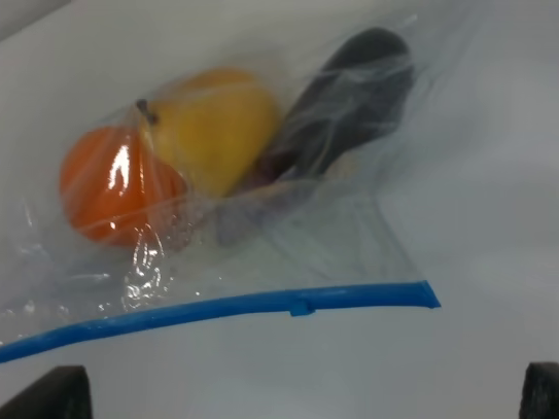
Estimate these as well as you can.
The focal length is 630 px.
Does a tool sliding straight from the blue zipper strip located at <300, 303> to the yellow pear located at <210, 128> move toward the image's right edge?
no
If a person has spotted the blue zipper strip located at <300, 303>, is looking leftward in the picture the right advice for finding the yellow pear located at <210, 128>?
yes
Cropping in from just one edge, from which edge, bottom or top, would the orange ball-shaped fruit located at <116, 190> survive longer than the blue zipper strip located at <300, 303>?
bottom
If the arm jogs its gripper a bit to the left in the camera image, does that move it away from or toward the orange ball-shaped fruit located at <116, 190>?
toward
